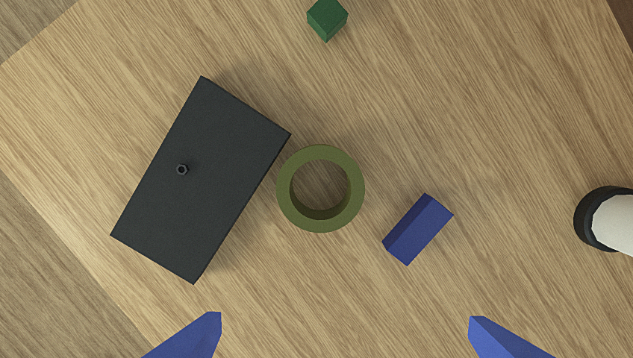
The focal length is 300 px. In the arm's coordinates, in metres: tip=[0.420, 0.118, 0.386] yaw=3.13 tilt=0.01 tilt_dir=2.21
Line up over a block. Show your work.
Block: pixel (416, 229)
Where the gripper would land: (325, 184)
Offset right in the image ≈ 0.118 m
Offset up in the image ≈ -0.053 m
Image right, in the arm's axes = (cos(yaw), sin(yaw)) = (cos(3.13), sin(3.13)) = (-1.000, 0.012)
Image up, in the arm's axes = (-sin(yaw), cos(yaw)) = (-0.012, -1.000)
Move = offset right × image right + offset up × image up = 0.118 × (-1.000, 0.012) + (-0.053) × (-0.012, -1.000) = (-0.117, 0.054) m
New position = tip + move = (0.420, 0.118) + (-0.117, 0.054) = (0.303, 0.172) m
Length of the move = √((-0.117)² + 0.054²) = 0.129 m
Lined up before the move (within 0.02 m)? 0.129 ≥ 0.02, so no
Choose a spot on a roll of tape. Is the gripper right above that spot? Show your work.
Roll of tape: pixel (324, 216)
Where the gripper would land: (325, 184)
Offset right in the image ≈ -0.002 m
Offset up in the image ≈ -0.037 m
Image right, in the arm's axes = (cos(yaw), sin(yaw)) = (cos(3.13), sin(3.13)) = (-1.000, 0.012)
Image up, in the arm's axes = (-sin(yaw), cos(yaw)) = (-0.012, -1.000)
Move = offset right × image right + offset up × image up = -0.002 × (-1.000, 0.012) + (-0.037) × (-0.012, -1.000) = (0.002, 0.037) m
New position = tip + move = (0.420, 0.118) + (0.002, 0.037) = (0.422, 0.155) m
Length of the move = √(0.002² + 0.037²) = 0.037 m
Lined up (within 0.02 m)? 0.037 ≥ 0.02, so no
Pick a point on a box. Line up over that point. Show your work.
Box: pixel (210, 186)
Where the gripper would land: (325, 184)
Offset right in the image ≈ -0.148 m
Offset up in the image ≈ 0.000 m
Image right, in the arm's axes = (cos(yaw), sin(yaw)) = (cos(3.13), sin(3.13)) = (-1.000, 0.012)
Image up, in the arm's axes = (-sin(yaw), cos(yaw)) = (-0.012, -1.000)
Move = offset right × image right + offset up × image up = -0.148 × (-1.000, 0.012) + 0.000 × (-0.012, -1.000) = (0.148, -0.002) m
New position = tip + move = (0.420, 0.118) + (0.148, -0.002) = (0.568, 0.116) m
Length of the move = √(0.148² + (-0.002)²) = 0.148 m
Lined up before the move (within 0.02 m)? 0.148 ≥ 0.02, so no
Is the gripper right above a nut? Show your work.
Nut: pixel (179, 170)
Where the gripper would land: (325, 184)
Offset right in the image ≈ -0.185 m
Offset up in the image ≈ 0.022 m
Image right, in the arm's axes = (cos(yaw), sin(yaw)) = (cos(3.13), sin(3.13)) = (-1.000, 0.012)
Image up, in the arm's axes = (-sin(yaw), cos(yaw)) = (-0.012, -1.000)
Move = offset right × image right + offset up × image up = -0.185 × (-1.000, 0.012) + 0.022 × (-0.012, -1.000) = (0.185, -0.024) m
New position = tip + move = (0.420, 0.118) + (0.185, -0.024) = (0.605, 0.094) m
Length of the move = √(0.185² + (-0.024)²) = 0.187 m
Lined up (within 0.02 m)? 0.187 ≥ 0.02, so no
